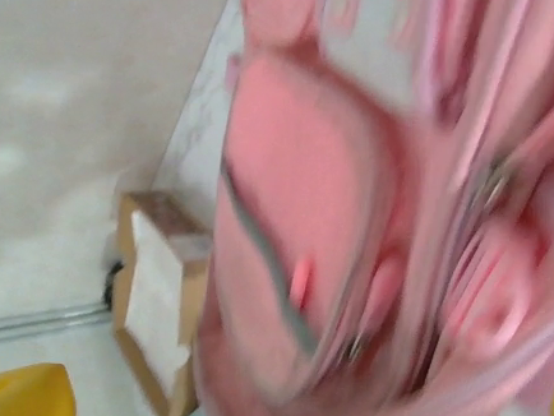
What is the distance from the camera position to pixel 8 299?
83.7 cm

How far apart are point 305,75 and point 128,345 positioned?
22.07 inches

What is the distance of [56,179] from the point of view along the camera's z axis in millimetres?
639

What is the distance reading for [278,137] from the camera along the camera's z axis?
283mm

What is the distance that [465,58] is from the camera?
0.490 ft

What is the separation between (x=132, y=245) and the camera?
691 mm

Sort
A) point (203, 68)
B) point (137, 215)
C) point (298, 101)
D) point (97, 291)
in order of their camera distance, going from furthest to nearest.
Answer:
point (97, 291)
point (137, 215)
point (203, 68)
point (298, 101)

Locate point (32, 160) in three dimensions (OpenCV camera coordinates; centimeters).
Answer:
(-28.1, -5.5, 59.5)

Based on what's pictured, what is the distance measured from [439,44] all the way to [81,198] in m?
0.622

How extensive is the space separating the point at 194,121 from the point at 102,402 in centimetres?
58.4

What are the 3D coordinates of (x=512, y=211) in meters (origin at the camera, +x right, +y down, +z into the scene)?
(0.073, 0.001, 0.150)

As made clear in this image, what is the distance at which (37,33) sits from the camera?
0.463 metres

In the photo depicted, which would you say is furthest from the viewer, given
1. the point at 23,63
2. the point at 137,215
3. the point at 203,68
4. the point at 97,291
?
the point at 97,291

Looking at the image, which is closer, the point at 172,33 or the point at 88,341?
the point at 172,33

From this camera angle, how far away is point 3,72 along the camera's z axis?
482 millimetres

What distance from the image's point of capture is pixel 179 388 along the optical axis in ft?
1.777

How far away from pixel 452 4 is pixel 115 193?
626 mm

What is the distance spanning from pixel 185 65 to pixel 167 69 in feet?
0.065

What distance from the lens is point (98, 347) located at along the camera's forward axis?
0.961m

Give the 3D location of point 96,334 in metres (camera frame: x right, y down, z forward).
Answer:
(-0.340, 0.240, 0.974)

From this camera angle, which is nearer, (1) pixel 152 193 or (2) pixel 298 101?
(2) pixel 298 101

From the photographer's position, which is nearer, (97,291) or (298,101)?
(298,101)

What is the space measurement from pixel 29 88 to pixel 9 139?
77 mm
